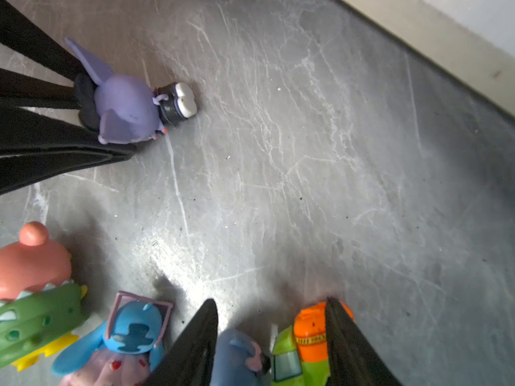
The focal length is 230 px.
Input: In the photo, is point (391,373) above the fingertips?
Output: No
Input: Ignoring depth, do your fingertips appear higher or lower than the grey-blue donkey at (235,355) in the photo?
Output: Higher
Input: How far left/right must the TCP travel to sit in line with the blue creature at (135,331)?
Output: 6.7 centimetres to the left
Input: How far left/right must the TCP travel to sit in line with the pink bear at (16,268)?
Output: 13.1 centimetres to the left
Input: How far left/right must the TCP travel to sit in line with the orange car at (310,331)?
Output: 1.9 centimetres to the right
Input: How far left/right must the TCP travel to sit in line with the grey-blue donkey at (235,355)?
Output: 1.5 centimetres to the left
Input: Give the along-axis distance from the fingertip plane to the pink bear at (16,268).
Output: Around 2.5 centimetres
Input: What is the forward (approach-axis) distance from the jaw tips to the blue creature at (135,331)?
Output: Around 0.8 centimetres
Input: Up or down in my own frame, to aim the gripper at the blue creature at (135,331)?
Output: Down
